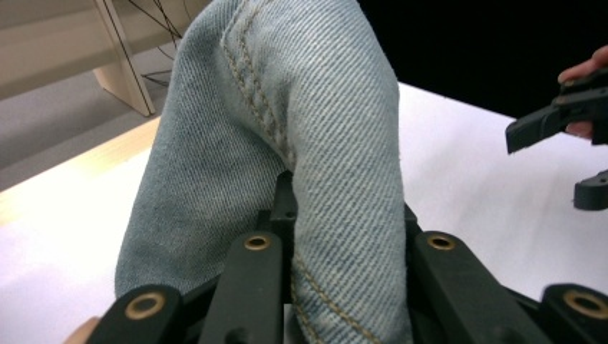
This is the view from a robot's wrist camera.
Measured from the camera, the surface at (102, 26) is 133.9 cm away.
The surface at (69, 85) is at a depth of 199.6 cm.
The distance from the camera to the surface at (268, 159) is 10.3 cm.
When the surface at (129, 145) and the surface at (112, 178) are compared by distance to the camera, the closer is the surface at (112, 178).
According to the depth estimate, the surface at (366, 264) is 6.6 cm from the camera.
